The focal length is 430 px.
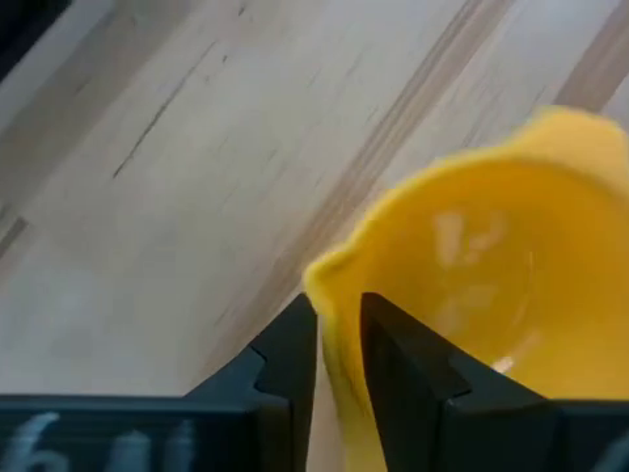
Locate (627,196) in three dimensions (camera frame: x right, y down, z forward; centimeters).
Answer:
(6.9, -0.9, 9.4)

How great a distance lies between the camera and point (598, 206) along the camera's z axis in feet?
0.326

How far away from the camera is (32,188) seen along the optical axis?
4.29 inches

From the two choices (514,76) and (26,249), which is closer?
(26,249)

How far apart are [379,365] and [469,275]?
0.154 ft

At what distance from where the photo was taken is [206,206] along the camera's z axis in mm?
116

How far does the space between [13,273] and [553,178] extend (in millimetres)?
137

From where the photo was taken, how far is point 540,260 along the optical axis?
0.115 metres

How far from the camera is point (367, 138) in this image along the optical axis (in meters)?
0.123

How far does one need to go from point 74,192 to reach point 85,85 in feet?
0.094

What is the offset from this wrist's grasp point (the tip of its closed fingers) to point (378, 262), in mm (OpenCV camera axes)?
(9, -13, 2)

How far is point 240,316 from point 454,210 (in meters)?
0.064

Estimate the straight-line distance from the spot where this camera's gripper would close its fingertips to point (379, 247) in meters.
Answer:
0.019

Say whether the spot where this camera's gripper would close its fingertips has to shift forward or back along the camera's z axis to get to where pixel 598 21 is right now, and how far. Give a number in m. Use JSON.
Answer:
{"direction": "forward", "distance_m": 0.025}

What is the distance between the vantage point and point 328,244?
0.121 metres

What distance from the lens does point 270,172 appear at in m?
0.119

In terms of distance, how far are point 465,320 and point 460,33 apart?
0.085m

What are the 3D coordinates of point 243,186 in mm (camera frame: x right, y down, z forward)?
(-20, -14, 117)

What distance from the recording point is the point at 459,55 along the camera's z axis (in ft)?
0.418

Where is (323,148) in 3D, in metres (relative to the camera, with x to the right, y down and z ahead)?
(0.002, -0.025, 0.121)

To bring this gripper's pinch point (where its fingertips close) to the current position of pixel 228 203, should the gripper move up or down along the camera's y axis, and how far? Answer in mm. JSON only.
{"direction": "up", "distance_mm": 29}

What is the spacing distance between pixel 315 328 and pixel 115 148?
7.3cm

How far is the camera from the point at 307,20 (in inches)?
4.74

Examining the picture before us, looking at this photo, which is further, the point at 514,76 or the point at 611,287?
the point at 514,76

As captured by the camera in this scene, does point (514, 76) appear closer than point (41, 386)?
No
